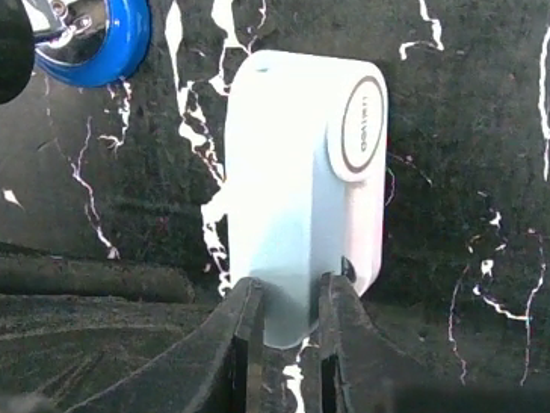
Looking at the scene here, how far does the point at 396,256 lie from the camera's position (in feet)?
0.560

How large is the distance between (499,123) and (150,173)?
0.316ft

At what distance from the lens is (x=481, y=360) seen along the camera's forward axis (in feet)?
0.570

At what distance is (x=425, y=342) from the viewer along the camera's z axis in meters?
0.178

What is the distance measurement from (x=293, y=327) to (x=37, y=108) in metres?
0.104

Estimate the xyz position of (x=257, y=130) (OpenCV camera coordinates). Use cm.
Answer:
(-0.3, -1.5, 13.4)

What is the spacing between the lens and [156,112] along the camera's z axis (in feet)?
0.590

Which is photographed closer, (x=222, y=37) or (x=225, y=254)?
(x=222, y=37)

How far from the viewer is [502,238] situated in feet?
0.518

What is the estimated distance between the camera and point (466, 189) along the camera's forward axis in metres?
0.157

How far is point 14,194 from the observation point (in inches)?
8.30

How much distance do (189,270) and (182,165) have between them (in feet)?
0.108

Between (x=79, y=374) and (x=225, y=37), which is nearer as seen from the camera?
(x=79, y=374)

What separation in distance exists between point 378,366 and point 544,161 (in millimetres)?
82

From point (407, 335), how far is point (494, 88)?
0.237 ft

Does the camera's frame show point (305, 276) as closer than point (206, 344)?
No

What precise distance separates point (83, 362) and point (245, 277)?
39 mm

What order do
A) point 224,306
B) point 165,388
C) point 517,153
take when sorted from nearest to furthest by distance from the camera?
point 165,388 → point 224,306 → point 517,153

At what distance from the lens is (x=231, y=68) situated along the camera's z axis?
16.6 cm

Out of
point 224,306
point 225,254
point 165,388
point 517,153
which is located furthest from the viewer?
point 225,254

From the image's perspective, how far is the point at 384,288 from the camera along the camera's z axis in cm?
17.6

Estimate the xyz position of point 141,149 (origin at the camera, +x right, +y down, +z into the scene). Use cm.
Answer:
(-3.7, -1.6, 18.6)

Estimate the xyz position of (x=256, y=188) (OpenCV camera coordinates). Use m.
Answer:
(-0.004, -0.004, 0.138)
